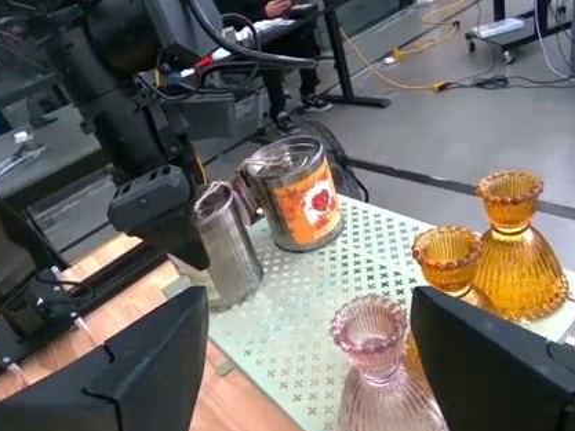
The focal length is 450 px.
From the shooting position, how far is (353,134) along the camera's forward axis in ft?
9.69

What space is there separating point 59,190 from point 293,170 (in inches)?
29.50

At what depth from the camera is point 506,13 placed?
11.650ft

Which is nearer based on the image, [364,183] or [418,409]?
[418,409]

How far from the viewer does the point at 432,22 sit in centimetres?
444.8

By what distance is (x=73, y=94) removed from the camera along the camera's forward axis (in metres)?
0.32

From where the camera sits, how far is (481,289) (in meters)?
0.28

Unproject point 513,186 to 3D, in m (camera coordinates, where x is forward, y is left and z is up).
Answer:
(0.289, -0.145, 0.018)

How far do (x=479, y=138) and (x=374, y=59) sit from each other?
1919 mm

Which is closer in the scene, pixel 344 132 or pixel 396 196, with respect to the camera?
pixel 396 196

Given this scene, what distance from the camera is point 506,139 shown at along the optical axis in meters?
2.34

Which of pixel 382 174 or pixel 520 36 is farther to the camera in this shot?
pixel 520 36

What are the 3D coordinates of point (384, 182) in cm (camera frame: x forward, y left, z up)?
(235.7, -50.3, 17.2)

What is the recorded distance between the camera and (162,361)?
0.233 feet

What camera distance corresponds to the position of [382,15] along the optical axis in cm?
483.0

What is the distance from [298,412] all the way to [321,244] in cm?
17.8

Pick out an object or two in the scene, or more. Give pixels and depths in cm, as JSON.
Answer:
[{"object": "orange label", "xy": [295, 190], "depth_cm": 40.5}]

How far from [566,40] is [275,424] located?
3.50 m
